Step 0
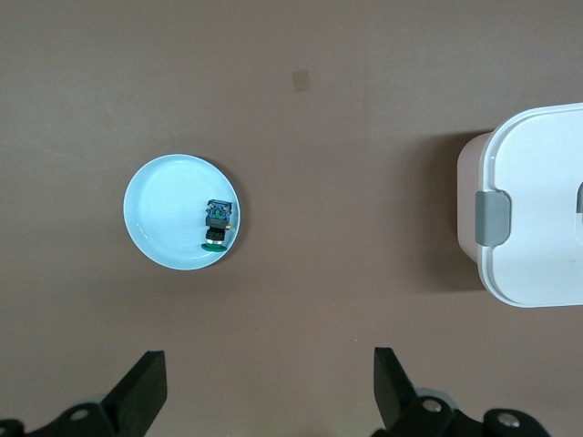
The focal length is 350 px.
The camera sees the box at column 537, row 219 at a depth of 40.2 centimeters.
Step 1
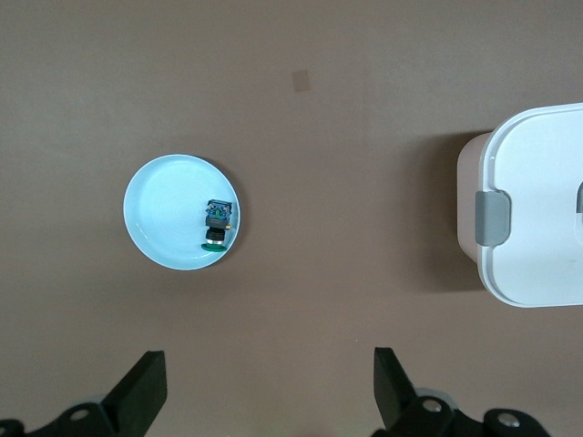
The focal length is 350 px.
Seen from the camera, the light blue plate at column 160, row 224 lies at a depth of 57.8 centimeters.
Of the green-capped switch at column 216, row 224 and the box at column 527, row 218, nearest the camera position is the box.
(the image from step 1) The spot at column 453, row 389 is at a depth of 62.1 centimeters.
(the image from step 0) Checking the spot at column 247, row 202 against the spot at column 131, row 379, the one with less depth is the spot at column 131, row 379.
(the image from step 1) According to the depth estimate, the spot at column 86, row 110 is 54.7 centimeters from the camera.
